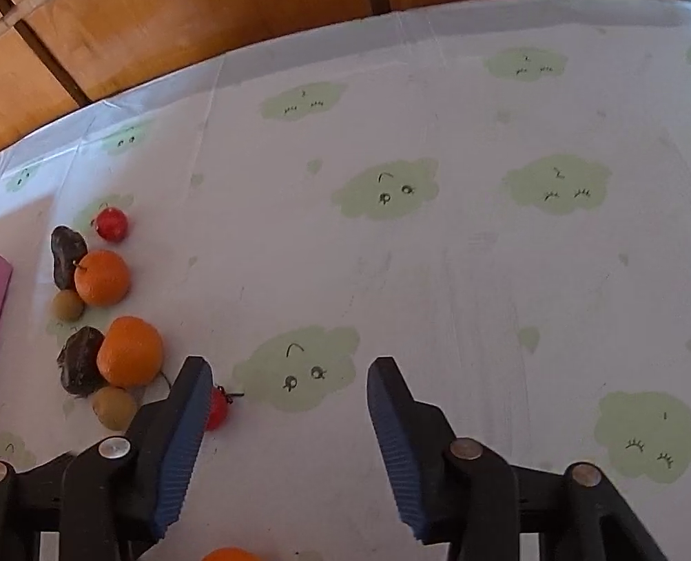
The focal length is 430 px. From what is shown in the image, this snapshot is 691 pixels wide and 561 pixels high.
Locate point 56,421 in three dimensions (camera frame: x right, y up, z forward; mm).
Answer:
(-192, -101, 227)

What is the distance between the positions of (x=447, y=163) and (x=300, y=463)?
0.636 feet

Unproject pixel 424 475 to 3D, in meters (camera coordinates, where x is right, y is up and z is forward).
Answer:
(0.016, -0.038, 0.075)

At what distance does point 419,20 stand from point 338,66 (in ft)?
0.313

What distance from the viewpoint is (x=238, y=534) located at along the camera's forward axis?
17.8 centimetres

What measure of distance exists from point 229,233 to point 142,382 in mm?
112

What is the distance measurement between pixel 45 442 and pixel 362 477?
0.701ft

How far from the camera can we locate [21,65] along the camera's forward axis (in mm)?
365

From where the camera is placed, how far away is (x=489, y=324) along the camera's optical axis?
0.205m

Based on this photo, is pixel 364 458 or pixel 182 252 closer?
pixel 364 458

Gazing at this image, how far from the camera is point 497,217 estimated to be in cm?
23.2

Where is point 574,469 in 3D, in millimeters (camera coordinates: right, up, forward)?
(49, -39, 73)

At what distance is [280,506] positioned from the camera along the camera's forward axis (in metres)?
0.183

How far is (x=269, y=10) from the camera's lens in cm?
36.3

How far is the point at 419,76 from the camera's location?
0.982 ft

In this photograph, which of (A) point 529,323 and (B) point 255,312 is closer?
(A) point 529,323

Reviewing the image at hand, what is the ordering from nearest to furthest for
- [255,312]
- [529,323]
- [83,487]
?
[83,487] < [529,323] < [255,312]

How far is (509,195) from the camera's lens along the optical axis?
236 mm

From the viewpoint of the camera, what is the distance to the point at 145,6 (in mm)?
337

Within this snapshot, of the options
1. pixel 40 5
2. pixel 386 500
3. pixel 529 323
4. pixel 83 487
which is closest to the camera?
pixel 83 487

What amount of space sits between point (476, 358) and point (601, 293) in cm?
7.9

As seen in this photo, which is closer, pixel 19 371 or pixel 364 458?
pixel 364 458

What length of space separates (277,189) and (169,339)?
0.397 feet
